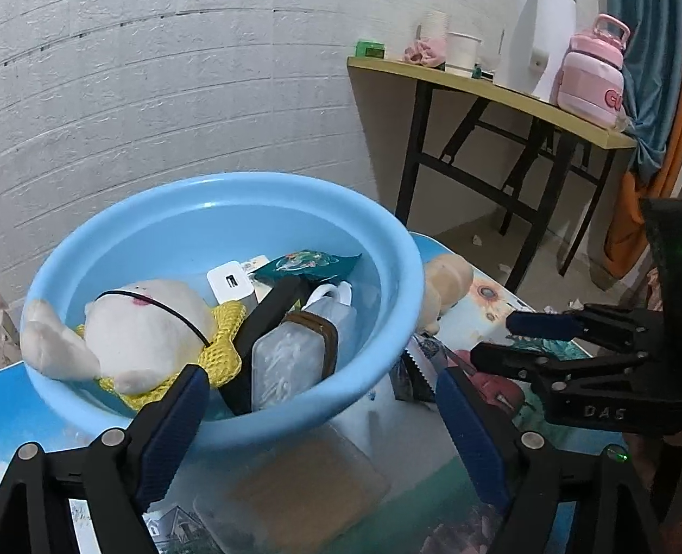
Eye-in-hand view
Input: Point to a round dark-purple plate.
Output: I can't see the round dark-purple plate here.
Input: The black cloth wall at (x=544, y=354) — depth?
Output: There isn't a black cloth wall in this view.
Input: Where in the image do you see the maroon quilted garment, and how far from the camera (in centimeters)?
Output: I can't see the maroon quilted garment here.
Input: What's the distance from my viewpoint to the white plush toy at (x=146, y=334)?
Output: Looks like 13.2 cm.
